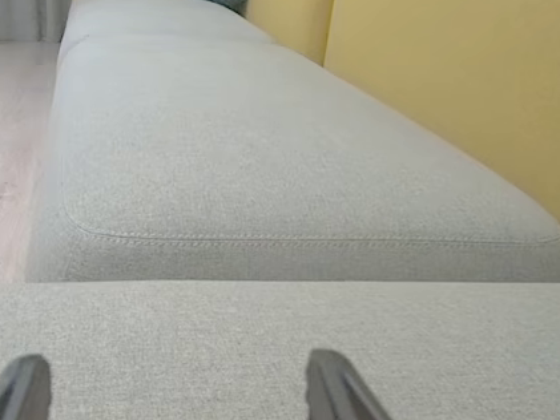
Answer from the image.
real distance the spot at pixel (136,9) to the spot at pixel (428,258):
158.3 cm
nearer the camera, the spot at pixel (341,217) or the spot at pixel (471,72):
The spot at pixel (341,217)
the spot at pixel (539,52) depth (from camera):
90.0 cm
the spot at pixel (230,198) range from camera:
64.8 cm
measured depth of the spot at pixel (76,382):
30.3 cm
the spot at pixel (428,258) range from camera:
66.4 cm
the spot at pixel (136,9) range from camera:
199.3 cm
